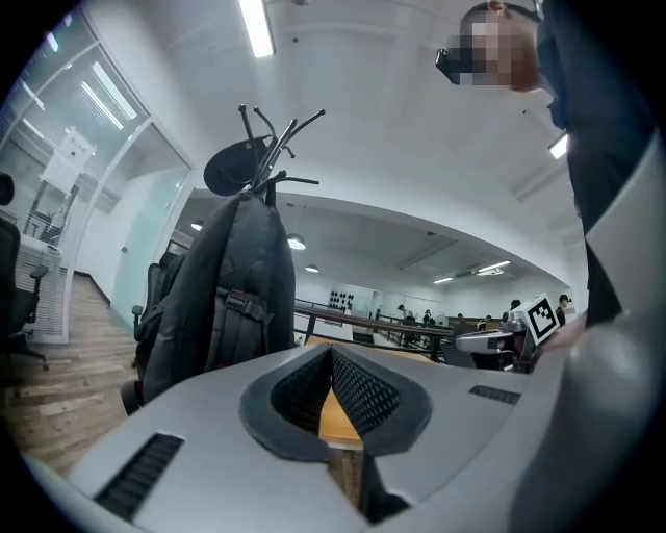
**Determine whether the spot at pixel (x=427, y=136) or the backpack at (x=224, y=303) is closer to the camera. Use a full sentence.**
Of the spot at pixel (x=427, y=136) and the backpack at (x=224, y=303), the lower depth value goes to the backpack at (x=224, y=303).

**How do the spot at pixel (x=370, y=279) and the spot at pixel (x=382, y=217) compare, which is closer to the camera? Use a full sentence.**
Between the spot at pixel (x=370, y=279) and the spot at pixel (x=382, y=217), the lens is nearest to the spot at pixel (x=382, y=217).

**Tell me if the spot at pixel (x=245, y=274) is nearer to the camera than 0.15 m.**
No

**Depth-wise, how much farther is the spot at pixel (x=344, y=152) than the spot at pixel (x=389, y=203)? (in meters) Use a full sentence.**
Behind the spot at pixel (x=389, y=203), at a greater camera distance, sits the spot at pixel (x=344, y=152), by 0.25 m.

**At what distance from the camera does the spot at pixel (x=244, y=260) appear? (in meters) Use a full sentence.**
The depth of the spot at pixel (x=244, y=260) is 0.25 m.

**For the log: distance between the backpack at (x=224, y=303) and the spot at pixel (x=382, y=217)? (in meters) Use a full sentence.**
From the backpack at (x=224, y=303) to the spot at pixel (x=382, y=217) it is 1.81 m.

